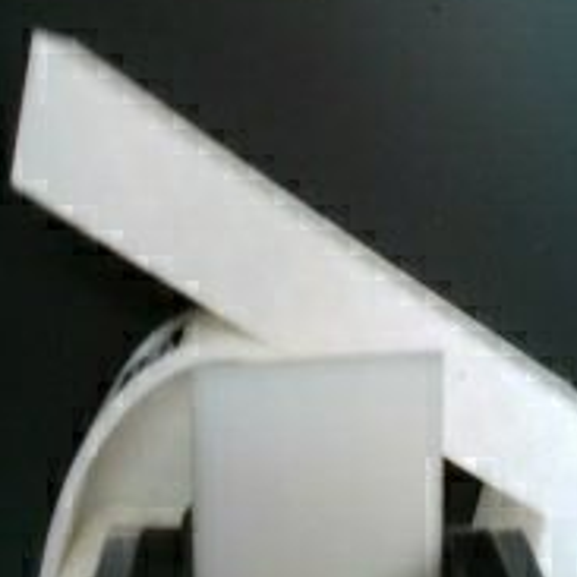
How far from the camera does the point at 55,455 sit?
15.6cm

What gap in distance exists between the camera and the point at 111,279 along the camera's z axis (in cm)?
15.1

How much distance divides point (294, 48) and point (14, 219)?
8.7cm

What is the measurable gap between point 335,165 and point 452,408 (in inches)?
2.09

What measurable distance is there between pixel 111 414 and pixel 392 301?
71 millimetres

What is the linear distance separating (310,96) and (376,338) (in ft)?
0.157

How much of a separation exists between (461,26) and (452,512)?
9.1cm

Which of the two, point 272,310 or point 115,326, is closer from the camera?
point 272,310

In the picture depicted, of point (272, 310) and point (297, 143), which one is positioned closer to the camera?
point (272, 310)

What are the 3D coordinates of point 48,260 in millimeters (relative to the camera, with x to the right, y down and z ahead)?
(-72, -5, 148)

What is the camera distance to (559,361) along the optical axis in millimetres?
172

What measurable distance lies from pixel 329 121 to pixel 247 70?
26mm

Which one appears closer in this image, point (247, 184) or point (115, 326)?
point (247, 184)

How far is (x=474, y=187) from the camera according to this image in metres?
0.161

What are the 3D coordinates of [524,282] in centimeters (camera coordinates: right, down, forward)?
(7.8, -0.1, 16.8)

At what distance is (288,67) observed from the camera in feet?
0.491

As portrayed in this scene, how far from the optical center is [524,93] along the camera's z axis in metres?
0.159

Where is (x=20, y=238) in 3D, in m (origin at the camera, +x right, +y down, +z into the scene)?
(-0.079, -0.008, 0.146)

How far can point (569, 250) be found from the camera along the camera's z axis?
16.8 cm

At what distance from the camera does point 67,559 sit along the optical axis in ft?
0.384

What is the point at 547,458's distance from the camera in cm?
14.3
